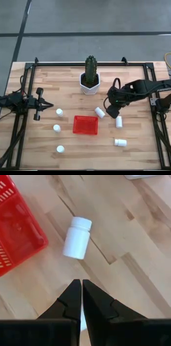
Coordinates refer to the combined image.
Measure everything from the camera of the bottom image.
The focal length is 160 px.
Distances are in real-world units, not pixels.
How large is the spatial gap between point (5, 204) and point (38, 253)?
0.12 meters

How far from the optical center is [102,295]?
81mm

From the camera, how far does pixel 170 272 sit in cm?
30.5

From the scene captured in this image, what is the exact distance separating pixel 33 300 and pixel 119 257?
0.19m

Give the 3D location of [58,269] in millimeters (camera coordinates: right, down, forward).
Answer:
(-54, 17, 317)

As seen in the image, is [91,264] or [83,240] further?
[91,264]

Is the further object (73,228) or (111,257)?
(111,257)

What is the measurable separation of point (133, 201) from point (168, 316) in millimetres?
221

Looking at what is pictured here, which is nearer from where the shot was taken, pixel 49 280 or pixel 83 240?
pixel 83 240

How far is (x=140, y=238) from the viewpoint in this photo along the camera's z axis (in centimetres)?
30.4

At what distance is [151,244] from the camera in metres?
0.30

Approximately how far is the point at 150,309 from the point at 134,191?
0.723 feet

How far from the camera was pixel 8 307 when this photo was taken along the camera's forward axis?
12.91 inches

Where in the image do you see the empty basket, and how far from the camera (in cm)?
(1, 223), 31.9 cm

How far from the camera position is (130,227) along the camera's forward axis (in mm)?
304

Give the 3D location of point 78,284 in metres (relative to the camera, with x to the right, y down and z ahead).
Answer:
(-0.004, 0.014, 0.094)

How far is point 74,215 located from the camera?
31.0cm

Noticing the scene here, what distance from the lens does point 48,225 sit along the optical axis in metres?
0.32
